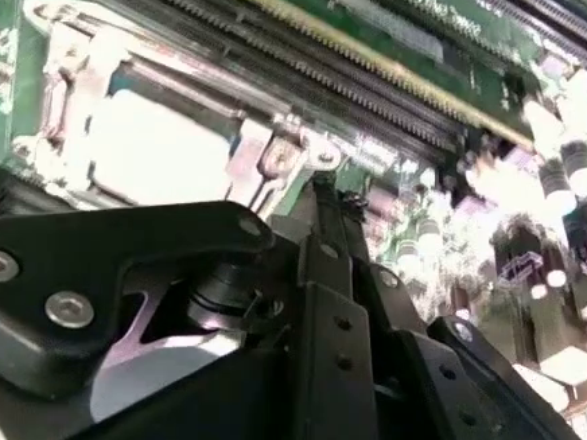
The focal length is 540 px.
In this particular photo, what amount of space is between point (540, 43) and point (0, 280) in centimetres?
13.2

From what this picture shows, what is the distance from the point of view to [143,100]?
16.1 cm

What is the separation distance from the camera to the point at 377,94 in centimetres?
15.1

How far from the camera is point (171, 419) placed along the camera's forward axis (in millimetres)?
66

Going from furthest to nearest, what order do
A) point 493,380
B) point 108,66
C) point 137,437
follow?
1. point 108,66
2. point 493,380
3. point 137,437

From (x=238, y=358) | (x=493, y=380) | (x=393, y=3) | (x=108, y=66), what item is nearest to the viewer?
(x=238, y=358)

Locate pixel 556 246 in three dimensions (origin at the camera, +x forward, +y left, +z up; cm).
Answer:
(17.8, -8.7, -0.9)

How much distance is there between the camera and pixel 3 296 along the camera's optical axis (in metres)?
0.068

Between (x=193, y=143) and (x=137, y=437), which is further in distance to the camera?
(x=193, y=143)

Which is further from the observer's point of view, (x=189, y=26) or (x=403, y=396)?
(x=189, y=26)

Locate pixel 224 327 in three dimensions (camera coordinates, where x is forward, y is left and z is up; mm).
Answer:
(107, 14, -22)

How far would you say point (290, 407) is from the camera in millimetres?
70

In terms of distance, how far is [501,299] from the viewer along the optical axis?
0.659 ft

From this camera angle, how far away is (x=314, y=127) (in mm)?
165

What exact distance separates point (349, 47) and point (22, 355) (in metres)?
0.084

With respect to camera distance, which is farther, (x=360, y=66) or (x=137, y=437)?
(x=360, y=66)

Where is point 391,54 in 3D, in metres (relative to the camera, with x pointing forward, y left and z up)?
(0.115, -0.021, 0.035)

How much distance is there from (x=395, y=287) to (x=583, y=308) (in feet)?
0.300

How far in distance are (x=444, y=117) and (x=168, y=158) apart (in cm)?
8.6

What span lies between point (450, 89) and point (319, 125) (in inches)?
2.09

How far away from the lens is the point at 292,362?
80mm

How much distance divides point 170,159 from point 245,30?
50 millimetres

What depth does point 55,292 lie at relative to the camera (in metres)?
0.073
